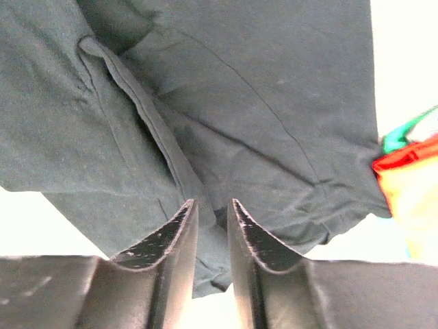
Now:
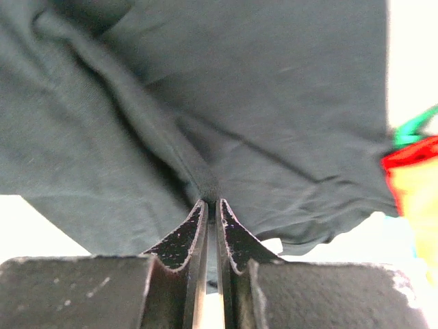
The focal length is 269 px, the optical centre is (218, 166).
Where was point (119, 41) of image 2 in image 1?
[138, 57]
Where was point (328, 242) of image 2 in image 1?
[325, 243]
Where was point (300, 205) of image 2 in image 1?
[298, 207]
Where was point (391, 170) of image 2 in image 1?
[380, 173]
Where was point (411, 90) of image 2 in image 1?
[396, 101]
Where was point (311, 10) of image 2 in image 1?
[304, 31]
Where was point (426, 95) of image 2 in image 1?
[410, 105]
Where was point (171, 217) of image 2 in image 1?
hidden
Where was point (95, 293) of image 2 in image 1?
on the gripper
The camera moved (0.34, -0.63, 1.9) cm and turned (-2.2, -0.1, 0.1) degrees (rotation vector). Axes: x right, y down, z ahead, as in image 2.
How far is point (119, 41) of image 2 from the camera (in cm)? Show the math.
Match in image 1: (138, 57)
Lens distortion: small
Corrected for the turn = (138, 57) rotated by (2.2, 0.1, -0.1) degrees = (137, 45)
Shift in x = 137 - 119 = 18 px
Pixels from centre = 137 - 218 = -81 px
Depth = (focal length * move right - pixels from centre * move ahead) / shift = (269 * 0.34 - (-81) * 1.9) / 18 = (91.46 - (-153.9)) / 18 = 245.36 / 18 = 13.6 cm
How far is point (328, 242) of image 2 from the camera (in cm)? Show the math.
Match in image 1: (325, 243)
Lens distortion: small
Corrected for the turn = (325, 243) rotated by (2.2, 0.1, -0.1) degrees = (325, 232)
Shift in y = 232 - 242 = -10 px
Pixels from centre = 232 - 166 = 66 px
Depth = (focal length * move down - pixels from centre * move ahead) / shift = (269 * (-0.63) - 66 * 1.9) / (-10) = (-169.47 - 125.4) / (-10) = -294.87 / (-10) = 29.5 cm
